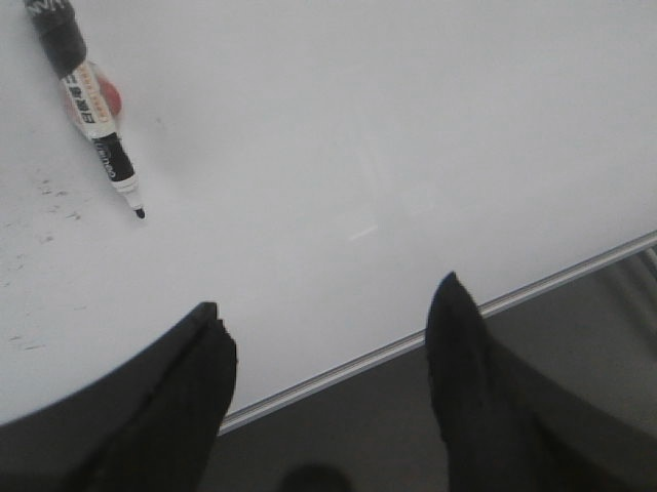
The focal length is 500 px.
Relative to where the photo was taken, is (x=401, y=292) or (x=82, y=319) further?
(x=401, y=292)

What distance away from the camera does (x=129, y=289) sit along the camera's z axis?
350 mm

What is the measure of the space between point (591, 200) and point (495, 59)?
0.18 meters

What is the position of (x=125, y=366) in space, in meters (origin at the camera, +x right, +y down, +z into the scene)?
(-0.034, 0.024, 0.085)

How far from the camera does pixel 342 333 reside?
43.2 cm

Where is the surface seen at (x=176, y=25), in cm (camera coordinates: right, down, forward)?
(-8.5, -11.0, 28.2)

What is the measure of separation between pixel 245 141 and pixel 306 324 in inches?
6.54

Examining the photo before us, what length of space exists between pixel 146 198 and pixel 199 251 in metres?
0.05

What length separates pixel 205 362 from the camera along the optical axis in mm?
100

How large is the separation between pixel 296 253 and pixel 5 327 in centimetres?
19.9

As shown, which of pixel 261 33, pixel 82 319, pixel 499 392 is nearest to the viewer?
pixel 499 392

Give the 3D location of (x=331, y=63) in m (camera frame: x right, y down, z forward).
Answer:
(0.001, -0.101, 0.319)

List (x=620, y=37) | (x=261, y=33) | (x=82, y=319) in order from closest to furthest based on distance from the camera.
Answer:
(x=261, y=33) → (x=82, y=319) → (x=620, y=37)

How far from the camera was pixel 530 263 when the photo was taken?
462 mm

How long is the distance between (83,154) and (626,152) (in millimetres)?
420

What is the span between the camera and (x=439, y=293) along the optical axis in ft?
0.39

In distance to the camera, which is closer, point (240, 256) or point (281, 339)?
point (240, 256)

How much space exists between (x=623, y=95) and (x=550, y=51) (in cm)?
8.7

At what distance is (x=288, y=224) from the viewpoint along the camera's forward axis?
365 mm

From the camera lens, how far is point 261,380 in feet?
1.41

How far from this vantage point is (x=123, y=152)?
285mm

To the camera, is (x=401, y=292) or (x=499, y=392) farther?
(x=401, y=292)

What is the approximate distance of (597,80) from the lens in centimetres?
38.8
